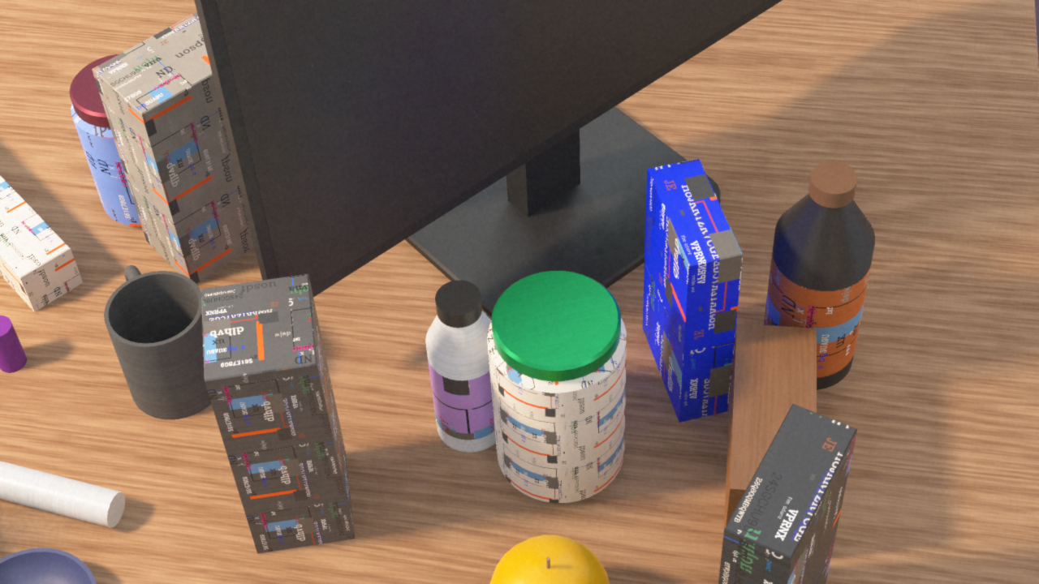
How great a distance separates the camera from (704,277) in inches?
41.06

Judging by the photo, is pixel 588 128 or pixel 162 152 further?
pixel 588 128

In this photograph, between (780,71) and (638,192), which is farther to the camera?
(780,71)

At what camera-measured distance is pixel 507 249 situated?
126.0 cm

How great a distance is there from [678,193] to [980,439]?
0.284 metres

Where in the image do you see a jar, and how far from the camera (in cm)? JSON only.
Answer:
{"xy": [558, 385], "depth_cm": 101.7}

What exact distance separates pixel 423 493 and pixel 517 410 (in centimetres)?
12.3

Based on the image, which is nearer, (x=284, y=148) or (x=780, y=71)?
(x=284, y=148)

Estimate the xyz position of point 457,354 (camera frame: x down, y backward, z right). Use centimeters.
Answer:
(4.1, -107.1, -4.1)

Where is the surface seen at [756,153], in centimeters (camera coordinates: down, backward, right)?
(-11.3, -133.1, 19.3)

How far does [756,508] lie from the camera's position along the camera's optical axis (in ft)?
2.922

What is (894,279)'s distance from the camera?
1238 millimetres

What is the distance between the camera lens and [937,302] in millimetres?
1222

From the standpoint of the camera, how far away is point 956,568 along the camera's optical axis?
1075 mm

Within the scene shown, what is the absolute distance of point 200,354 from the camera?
1.147 metres

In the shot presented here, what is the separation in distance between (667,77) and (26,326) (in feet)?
1.856

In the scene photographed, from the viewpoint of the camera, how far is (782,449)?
0.915 meters

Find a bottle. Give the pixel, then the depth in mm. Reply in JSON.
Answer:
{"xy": [461, 368], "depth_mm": 1077}

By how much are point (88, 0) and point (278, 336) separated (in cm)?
64.6
